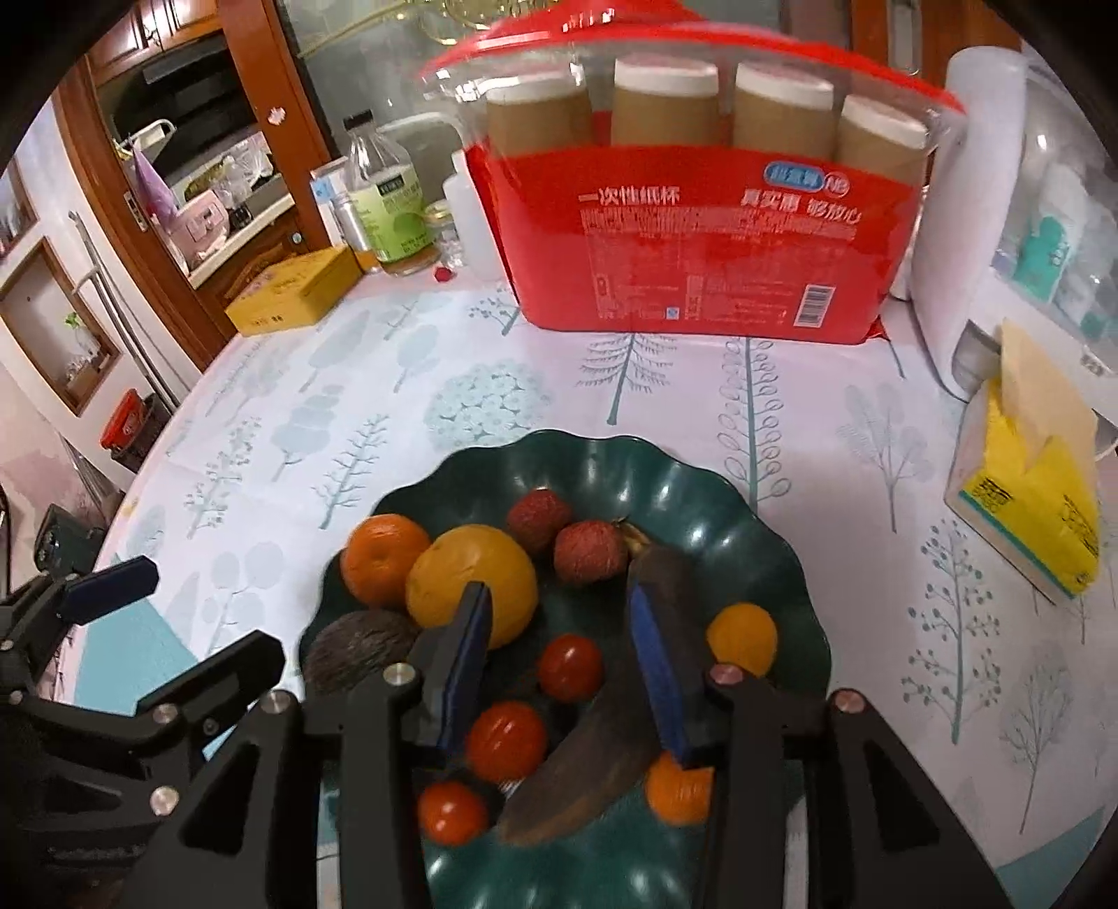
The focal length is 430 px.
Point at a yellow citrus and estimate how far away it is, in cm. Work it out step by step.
Position in the image: (467, 554)
Endpoints: (414, 563), (537, 602)
Span in pixels = √((537 - 414)² + (602 - 563)²) = 129 px
Actual span ≈ 5.3 cm
Distance from the camera = focal length × actual span / span in pixels = 430 × 5.3 / 129 = 17.7 cm
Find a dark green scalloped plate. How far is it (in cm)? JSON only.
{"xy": [751, 560], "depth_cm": 17.2}
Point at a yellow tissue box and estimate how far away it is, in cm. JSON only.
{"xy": [297, 291], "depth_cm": 35.9}
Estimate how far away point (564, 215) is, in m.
0.208
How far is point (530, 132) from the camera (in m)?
0.165
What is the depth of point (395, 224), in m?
0.356
